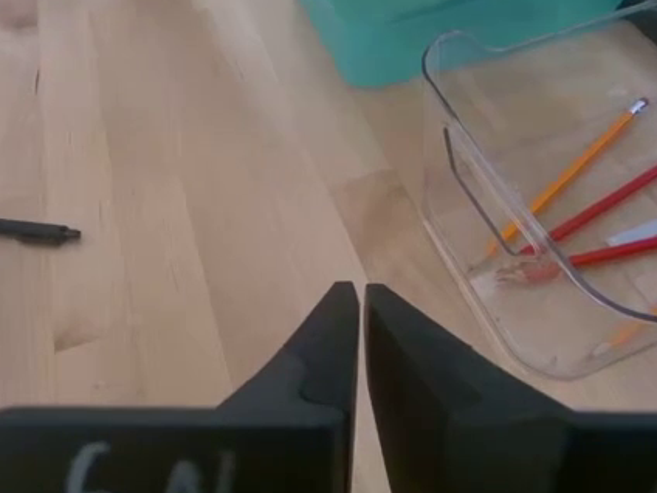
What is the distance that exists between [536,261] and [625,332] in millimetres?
58

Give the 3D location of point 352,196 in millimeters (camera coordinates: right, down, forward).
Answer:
(15, -33, 327)

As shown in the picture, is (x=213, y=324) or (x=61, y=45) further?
(x=61, y=45)

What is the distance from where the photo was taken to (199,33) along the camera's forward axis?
42.2cm

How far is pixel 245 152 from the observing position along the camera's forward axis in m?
0.35

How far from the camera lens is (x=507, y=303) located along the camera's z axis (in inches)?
11.25

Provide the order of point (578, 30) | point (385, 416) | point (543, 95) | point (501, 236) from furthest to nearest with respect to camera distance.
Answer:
point (578, 30) → point (543, 95) → point (501, 236) → point (385, 416)

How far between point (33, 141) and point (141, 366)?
206 mm

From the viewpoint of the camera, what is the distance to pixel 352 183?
332 mm

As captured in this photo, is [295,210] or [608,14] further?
[608,14]

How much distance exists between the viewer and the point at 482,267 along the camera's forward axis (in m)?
0.30

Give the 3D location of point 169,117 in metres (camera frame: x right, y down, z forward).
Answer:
(-0.119, -0.097, 0.371)

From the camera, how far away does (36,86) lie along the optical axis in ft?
1.30

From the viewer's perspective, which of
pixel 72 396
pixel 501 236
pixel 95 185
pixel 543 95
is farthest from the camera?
pixel 543 95

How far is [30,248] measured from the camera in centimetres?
31.5

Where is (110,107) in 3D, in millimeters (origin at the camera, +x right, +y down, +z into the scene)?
(-168, -107, 379)

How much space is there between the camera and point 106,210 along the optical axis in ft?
1.08

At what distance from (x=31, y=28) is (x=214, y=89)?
0.20 meters

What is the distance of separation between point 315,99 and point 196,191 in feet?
0.37

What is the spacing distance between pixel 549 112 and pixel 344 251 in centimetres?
18.4

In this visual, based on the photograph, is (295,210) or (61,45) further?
(61,45)

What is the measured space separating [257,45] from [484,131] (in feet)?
0.64

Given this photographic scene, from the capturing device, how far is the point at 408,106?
1.203ft
